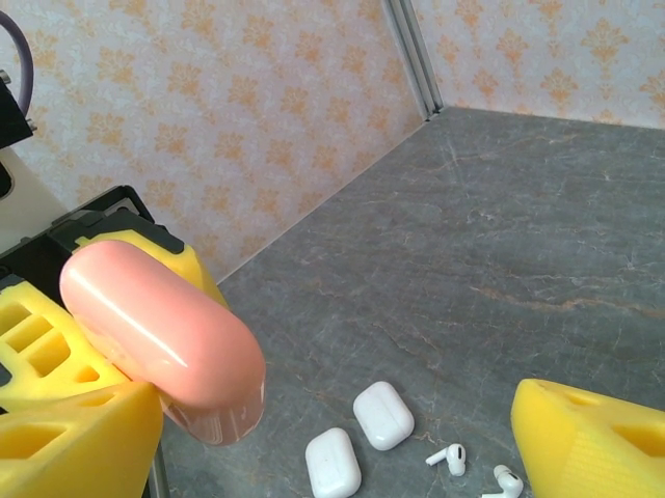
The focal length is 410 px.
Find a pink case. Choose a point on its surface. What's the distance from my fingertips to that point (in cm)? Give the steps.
Where the fingertips would meet: at (338, 398), depth ≈ 9.3 cm
Pink case: at (167, 334), depth ≈ 8.7 cm
Forward = object depth - fingertip depth = 8.7 - 9.3 = -0.6 cm
Right of the fingertips ≈ -3.7 cm
Down from the fingertips ≈ -1.6 cm
Distance = sqrt(forward^2 + right^2 + down^2) = sqrt((-0.6)^2 + (-3.7)^2 + (-1.6)^2) = 4.1 cm
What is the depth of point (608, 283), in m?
0.38
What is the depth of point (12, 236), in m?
0.15
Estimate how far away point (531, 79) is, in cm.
63.2
